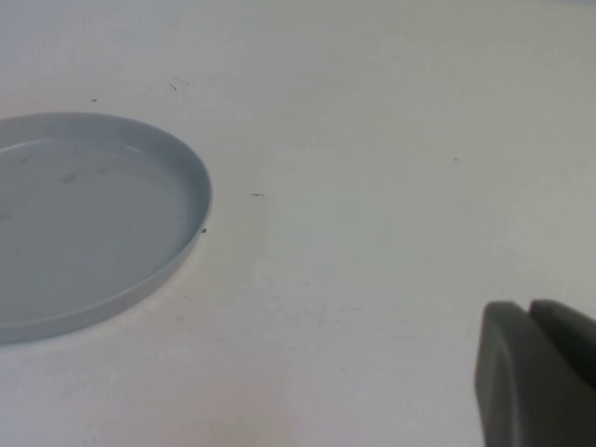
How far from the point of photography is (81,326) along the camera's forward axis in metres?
0.279

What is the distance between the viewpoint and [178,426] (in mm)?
247

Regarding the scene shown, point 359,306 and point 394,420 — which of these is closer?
point 394,420

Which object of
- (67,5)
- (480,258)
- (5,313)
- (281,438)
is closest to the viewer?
(281,438)

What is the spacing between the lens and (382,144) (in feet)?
1.409

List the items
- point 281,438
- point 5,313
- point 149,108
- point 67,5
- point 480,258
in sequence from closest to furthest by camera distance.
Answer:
point 281,438 → point 5,313 → point 480,258 → point 149,108 → point 67,5

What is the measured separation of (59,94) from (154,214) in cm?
15.4

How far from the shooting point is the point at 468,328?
303 millimetres

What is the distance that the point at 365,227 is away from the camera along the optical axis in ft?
1.173

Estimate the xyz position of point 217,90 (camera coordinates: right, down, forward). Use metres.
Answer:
(-0.062, -0.103, 0.467)

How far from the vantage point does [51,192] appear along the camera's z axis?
355 millimetres

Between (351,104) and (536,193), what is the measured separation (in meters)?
0.154

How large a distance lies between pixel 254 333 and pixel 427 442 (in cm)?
9.1

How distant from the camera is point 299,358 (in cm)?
27.9

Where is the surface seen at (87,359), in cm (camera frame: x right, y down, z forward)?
(-9.3, 6.0, 26.7)

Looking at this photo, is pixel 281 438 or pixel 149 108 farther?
pixel 149 108

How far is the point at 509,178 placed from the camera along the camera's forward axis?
0.410m

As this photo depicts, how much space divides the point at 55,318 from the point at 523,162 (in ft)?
1.051

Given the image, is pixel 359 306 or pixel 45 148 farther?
pixel 45 148

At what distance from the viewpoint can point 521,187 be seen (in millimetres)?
403

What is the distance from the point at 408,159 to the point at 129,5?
1.074 ft

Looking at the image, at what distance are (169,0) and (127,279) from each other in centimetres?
38.0

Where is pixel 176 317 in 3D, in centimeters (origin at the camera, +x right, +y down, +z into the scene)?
(-5.9, 4.5, 29.1)
